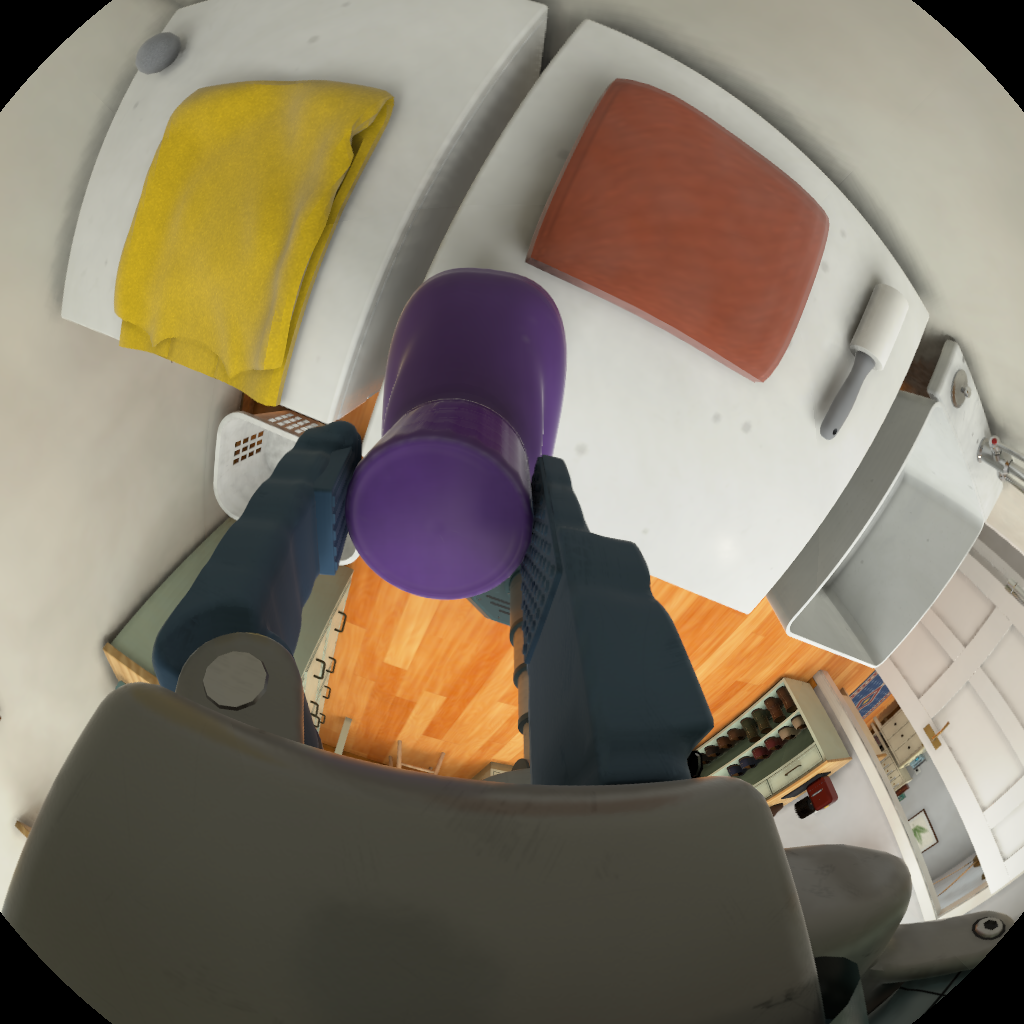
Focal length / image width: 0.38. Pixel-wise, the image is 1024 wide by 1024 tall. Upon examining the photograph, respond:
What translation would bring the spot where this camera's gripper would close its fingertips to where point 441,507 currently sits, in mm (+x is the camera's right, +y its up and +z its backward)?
(-25, -6, 37)

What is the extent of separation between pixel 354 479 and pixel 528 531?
0.051 m

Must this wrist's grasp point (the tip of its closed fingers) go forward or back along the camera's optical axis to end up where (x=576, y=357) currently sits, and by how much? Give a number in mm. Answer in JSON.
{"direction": "forward", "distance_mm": 210}

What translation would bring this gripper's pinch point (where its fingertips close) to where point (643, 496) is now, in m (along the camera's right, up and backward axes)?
(0.143, 0.010, -0.281)

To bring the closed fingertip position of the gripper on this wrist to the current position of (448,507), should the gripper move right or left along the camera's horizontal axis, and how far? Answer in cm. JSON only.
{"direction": "left", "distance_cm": 2.3}

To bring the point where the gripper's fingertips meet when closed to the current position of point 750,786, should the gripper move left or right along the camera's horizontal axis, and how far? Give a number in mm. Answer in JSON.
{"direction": "right", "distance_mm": 23}

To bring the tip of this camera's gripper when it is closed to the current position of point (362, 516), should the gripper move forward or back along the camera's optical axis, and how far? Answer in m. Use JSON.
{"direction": "back", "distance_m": 0.035}

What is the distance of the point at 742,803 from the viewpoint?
2.9cm

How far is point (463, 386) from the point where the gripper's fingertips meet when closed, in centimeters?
4.7

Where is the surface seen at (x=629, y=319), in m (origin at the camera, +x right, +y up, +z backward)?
(0.113, 0.185, -0.335)

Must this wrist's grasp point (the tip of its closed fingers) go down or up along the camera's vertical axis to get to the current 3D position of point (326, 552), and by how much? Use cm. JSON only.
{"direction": "down", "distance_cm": 1.8}

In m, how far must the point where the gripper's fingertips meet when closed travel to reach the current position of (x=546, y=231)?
0.242

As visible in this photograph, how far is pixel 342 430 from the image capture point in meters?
0.114

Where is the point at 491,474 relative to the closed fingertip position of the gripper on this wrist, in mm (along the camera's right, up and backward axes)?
(-11, 3, 41)

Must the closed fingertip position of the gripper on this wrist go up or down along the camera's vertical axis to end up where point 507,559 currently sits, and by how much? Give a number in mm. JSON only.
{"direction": "down", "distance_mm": 21}

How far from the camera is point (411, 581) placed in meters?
0.120

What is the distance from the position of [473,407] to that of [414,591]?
64 mm

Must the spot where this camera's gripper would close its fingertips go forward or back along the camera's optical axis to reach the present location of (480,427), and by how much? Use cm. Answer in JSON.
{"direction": "back", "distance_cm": 3.4}

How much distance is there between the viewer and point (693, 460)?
1.326 feet

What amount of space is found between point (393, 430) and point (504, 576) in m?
0.055
